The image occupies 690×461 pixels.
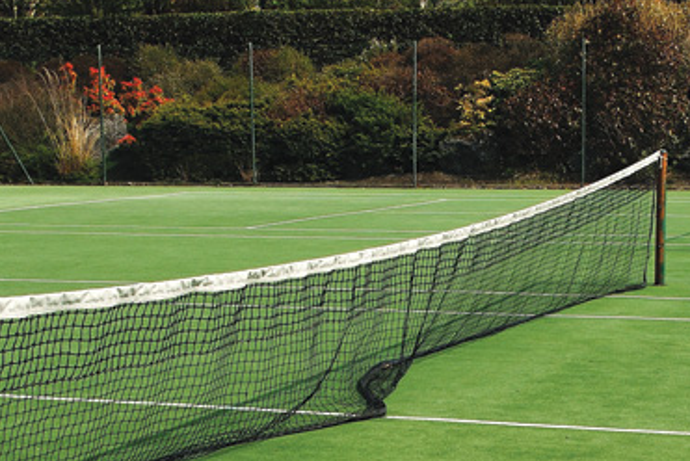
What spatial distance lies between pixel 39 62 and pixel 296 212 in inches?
961

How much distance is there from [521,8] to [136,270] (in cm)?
2649

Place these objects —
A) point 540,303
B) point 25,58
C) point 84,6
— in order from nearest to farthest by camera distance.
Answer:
point 540,303
point 25,58
point 84,6

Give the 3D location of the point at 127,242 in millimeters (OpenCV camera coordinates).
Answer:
(-2752, 157, 16493)

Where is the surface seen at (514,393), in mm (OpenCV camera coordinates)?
(999, 960, 7600)

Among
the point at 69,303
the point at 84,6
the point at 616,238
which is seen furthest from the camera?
the point at 84,6

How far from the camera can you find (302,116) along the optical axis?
3056 centimetres

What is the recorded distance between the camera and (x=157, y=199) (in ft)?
81.7

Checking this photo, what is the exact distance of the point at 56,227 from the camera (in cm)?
1874

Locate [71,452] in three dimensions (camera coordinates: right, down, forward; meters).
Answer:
(-1.35, 1.10, 6.37)

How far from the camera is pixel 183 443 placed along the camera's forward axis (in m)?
6.48

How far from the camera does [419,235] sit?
16698 mm

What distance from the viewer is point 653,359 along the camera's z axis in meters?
8.58

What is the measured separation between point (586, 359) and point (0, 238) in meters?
10.4

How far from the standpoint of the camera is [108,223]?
19371 millimetres

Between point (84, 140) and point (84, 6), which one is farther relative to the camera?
point (84, 6)

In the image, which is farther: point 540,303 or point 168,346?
point 540,303

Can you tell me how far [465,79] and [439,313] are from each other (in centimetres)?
2301

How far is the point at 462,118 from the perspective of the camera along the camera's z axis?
30.7 m

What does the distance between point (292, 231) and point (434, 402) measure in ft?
34.0

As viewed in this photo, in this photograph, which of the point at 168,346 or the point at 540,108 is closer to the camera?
the point at 168,346

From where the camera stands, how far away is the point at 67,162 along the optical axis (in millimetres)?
31288

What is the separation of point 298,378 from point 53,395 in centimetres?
153
